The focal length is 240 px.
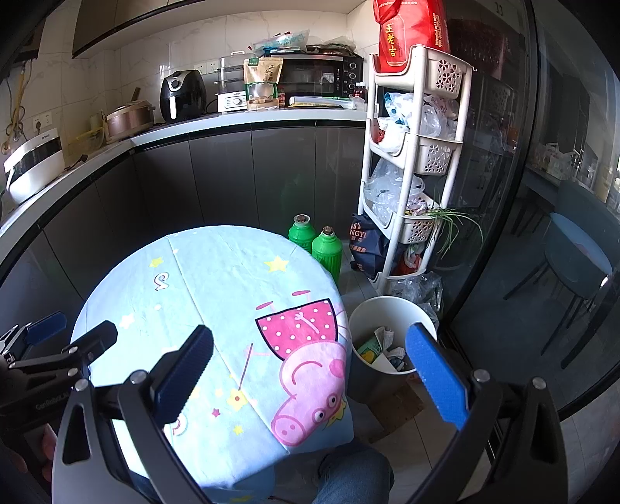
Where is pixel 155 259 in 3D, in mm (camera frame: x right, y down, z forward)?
(-368, 5, 481)

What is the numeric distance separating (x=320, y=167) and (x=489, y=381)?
120.2 centimetres

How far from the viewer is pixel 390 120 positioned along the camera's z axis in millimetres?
708

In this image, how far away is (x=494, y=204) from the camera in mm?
608

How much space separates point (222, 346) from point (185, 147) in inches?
39.75

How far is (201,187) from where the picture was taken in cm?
107.6

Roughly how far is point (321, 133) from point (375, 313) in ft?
2.908

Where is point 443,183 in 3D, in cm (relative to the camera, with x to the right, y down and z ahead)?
(50.4, -28.1, 77.8)

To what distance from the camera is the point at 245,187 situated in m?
1.135

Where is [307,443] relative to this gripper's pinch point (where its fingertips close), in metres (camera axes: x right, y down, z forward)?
(-0.006, 0.204, 0.111)

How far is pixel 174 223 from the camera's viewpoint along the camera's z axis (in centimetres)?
115.1

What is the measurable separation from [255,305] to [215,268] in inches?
5.48

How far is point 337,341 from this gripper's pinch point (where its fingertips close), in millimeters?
230

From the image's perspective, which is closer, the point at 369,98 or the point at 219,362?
the point at 219,362

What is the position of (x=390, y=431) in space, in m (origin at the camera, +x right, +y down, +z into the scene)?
(0.212, 0.462, 0.483)

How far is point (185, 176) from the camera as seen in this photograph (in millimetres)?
1022

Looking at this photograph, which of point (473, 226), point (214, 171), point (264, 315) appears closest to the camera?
point (264, 315)

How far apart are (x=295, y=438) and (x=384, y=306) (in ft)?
1.252

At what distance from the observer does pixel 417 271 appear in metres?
1.051

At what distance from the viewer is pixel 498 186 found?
59.8 centimetres

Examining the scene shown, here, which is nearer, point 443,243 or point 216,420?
point 216,420

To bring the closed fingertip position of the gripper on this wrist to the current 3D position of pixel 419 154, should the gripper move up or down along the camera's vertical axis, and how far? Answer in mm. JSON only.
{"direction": "up", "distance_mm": 361}

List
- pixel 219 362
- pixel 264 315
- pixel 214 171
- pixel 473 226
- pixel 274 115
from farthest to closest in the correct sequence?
pixel 214 171
pixel 274 115
pixel 473 226
pixel 264 315
pixel 219 362

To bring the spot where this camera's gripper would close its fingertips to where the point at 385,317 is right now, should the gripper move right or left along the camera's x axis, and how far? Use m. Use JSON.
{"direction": "right", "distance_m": 0.185}

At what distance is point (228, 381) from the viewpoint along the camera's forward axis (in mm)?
283

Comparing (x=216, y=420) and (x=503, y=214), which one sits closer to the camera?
(x=216, y=420)

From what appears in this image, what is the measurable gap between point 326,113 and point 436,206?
2.119 ft
